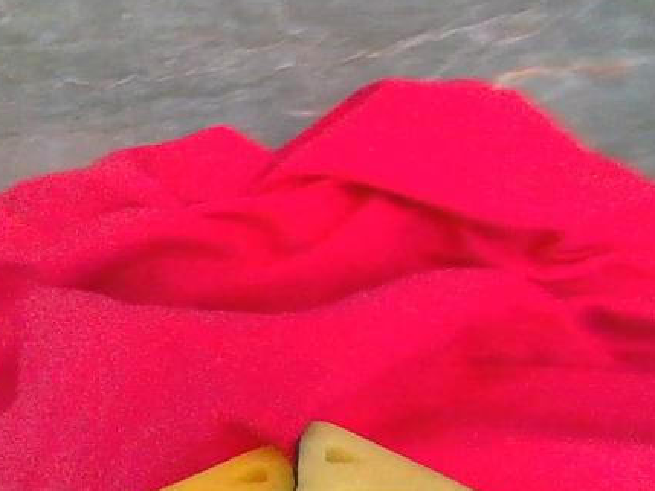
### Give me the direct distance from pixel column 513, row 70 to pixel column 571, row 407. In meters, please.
0.16 meters.

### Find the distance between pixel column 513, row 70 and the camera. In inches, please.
12 inches.

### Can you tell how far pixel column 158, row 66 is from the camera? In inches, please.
10 inches.

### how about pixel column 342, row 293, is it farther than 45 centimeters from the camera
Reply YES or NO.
NO.

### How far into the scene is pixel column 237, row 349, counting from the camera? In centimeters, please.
20 centimeters.

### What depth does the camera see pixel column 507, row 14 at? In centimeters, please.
30 centimeters.

